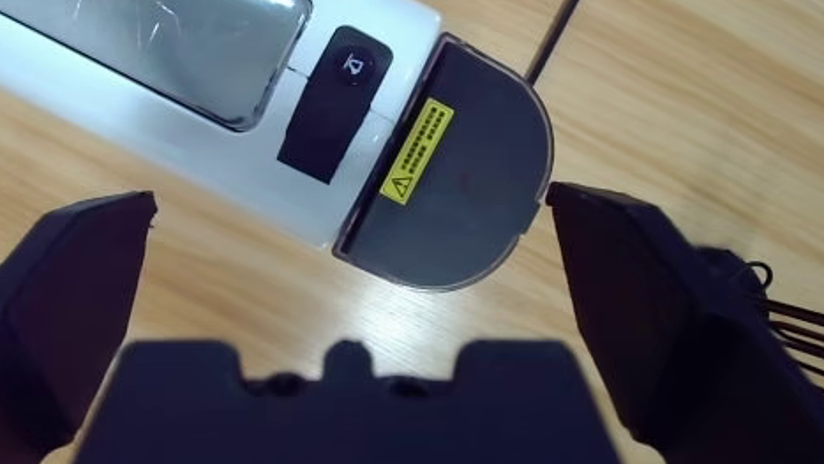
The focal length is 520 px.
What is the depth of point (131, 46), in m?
0.167
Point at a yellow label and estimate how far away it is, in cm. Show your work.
Location: (417, 149)
Opposite edges: (392, 199), (441, 103)
Apparent span = sqrt((441 - 392)^2 + (199 - 103)^2) = 108 px
Physical span: about 4.5 cm
Distance from the camera = focal length * physical span / apparent span = 520 * 4.5 / 108 = 21.7 cm
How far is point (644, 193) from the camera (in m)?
0.393
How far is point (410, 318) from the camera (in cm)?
39.6
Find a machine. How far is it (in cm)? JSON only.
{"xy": [120, 41], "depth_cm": 16.6}
